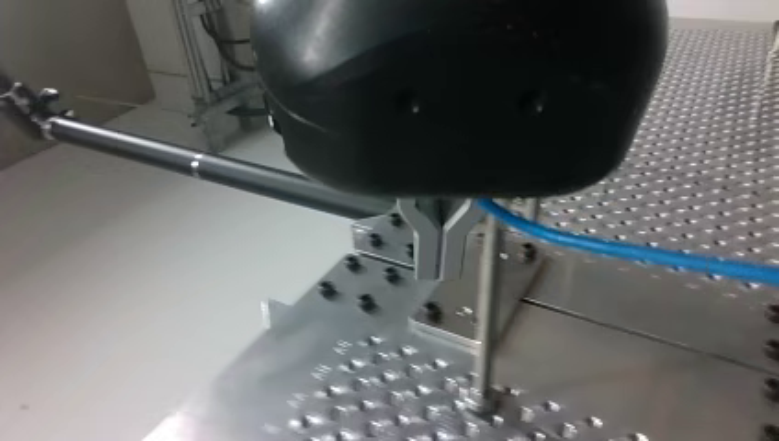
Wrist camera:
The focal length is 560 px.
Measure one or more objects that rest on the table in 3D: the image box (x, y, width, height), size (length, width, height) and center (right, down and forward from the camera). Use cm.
- thin metal rod: [472, 217, 31, 195], [1.6, 0.9, 9.4], [4.4, 4.9, 25.1] cm

